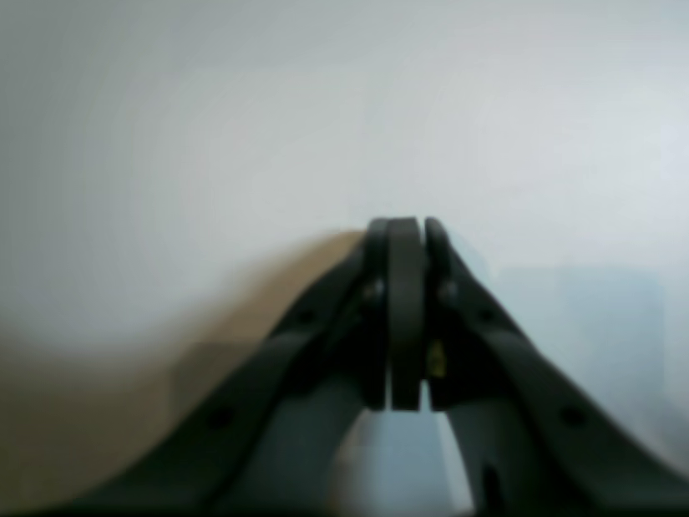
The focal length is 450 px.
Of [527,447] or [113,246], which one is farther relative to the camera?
[113,246]

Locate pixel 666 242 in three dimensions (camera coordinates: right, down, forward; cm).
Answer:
(8.3, -0.4, 10.7)

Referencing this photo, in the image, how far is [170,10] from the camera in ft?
0.409

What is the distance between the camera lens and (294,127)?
12.1cm

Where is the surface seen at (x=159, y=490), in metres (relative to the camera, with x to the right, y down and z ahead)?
(-0.021, 0.027, 0.054)

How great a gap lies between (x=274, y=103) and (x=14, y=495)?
13.4cm

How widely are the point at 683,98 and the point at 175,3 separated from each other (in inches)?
5.21

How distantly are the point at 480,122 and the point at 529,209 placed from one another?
26 mm

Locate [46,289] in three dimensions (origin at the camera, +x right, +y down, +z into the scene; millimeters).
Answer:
(-81, 9, 135)

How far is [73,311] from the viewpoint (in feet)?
0.439

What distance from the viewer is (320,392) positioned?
81 millimetres

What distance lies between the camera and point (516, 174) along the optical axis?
0.370ft

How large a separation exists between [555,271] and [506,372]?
2.16 inches

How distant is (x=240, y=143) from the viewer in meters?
0.124

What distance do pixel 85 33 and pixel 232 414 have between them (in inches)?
4.51

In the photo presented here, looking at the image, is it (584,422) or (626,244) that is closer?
(584,422)

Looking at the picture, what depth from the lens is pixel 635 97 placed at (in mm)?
108

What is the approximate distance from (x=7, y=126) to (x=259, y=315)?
0.277 feet

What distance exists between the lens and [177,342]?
0.130 meters

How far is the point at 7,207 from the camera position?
0.135 m
